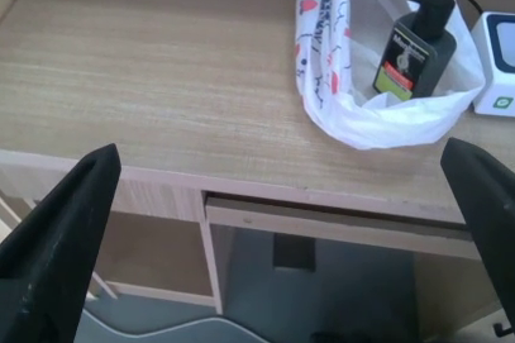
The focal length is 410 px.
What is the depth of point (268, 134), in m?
0.48
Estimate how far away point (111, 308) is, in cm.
107.1
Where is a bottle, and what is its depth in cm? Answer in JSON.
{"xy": [421, 46], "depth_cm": 42.1}
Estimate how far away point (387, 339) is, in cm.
102.4
